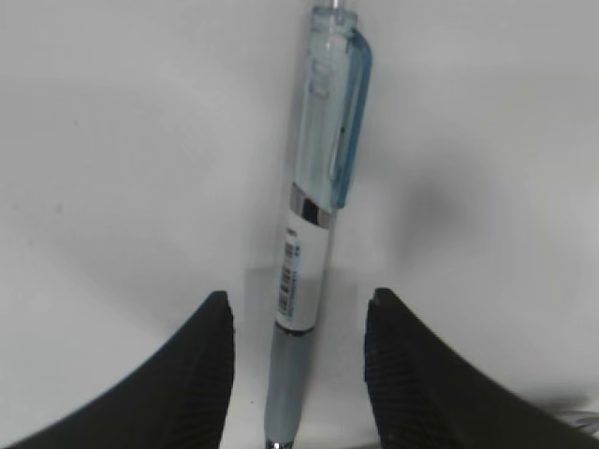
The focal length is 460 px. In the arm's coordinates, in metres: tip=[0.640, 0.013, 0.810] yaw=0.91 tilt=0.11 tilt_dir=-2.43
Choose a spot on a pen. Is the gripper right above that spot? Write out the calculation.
Pen: at (314, 215)
Where the gripper would land: (298, 290)
Gap right in the picture ~ 0.003 m
Gap up in the picture ~ 0.022 m
Picture right, in the arm's axes = (cos(yaw), sin(yaw)) = (cos(0.91), sin(0.91)) = (0.614, 0.790)
Picture up, in the arm's axes = (-sin(yaw), cos(yaw)) = (-0.790, 0.614)
Move = gap right * picture right + gap up * picture up = 0.003 * (0.614, 0.790) + 0.022 * (-0.790, 0.614) = (-0.016, 0.016) m
New position = tip + move = (0.640, 0.013) + (-0.016, 0.016) = (0.624, 0.029) m
Length of the move = sqrt((-0.016)**2 + 0.016**2) = 0.023 m
Lined up (within 0.02 m)? 0.023 >= 0.02, so no
